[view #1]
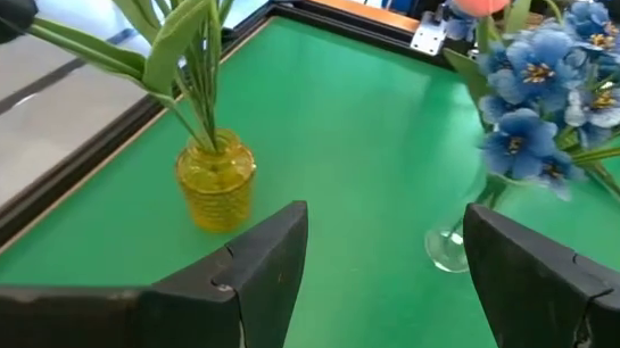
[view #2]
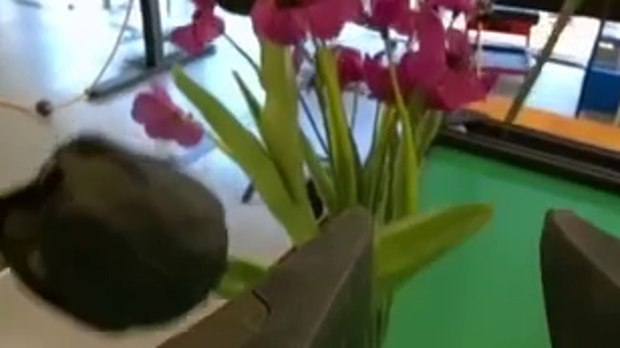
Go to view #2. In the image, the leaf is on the right.
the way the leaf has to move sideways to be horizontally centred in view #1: right.
